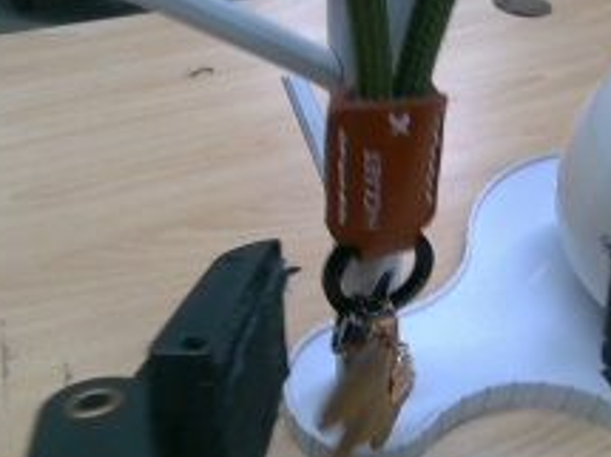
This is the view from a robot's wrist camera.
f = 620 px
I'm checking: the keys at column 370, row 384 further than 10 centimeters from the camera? Yes
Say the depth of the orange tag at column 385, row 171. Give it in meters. ~0.126 meters
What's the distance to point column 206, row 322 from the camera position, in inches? ~3.1 inches
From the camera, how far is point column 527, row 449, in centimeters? ~20.9 centimeters
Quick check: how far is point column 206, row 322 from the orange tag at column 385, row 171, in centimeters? ~6.1 centimeters
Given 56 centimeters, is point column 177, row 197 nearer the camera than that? Yes
